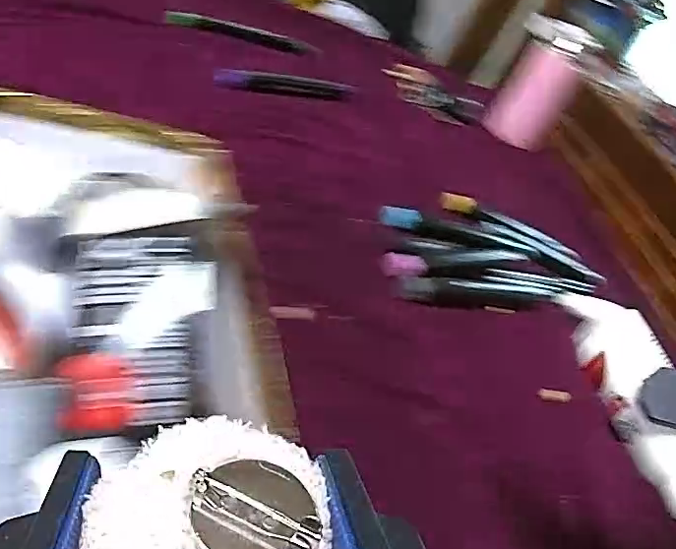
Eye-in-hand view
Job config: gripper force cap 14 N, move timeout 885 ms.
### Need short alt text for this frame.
Blurry wrist-cam view of a cluttered craft table

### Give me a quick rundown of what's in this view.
A table with a dark maroon cloth holds a cluster of markers, a couple of loose ones, and a pink container toward the back. An open box of mixed items sits on the left, and the gripper at the bottom has a fuzzy white item with a metal pin back between its jaws. The image is fairly motion-blurred.

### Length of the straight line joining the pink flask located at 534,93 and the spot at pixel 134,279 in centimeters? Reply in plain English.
Approximately 64.6 centimeters.

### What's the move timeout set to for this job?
The move timeout is 885 ms.

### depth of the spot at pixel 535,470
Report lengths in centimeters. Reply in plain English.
32.3 centimeters from the camera.

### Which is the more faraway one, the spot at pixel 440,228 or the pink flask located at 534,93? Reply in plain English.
The pink flask located at 534,93, it's more distant.

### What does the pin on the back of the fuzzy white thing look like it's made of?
It looks like shiny metal.

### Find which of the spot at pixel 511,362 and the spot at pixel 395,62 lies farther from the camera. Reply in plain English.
The spot at pixel 395,62 is further away.

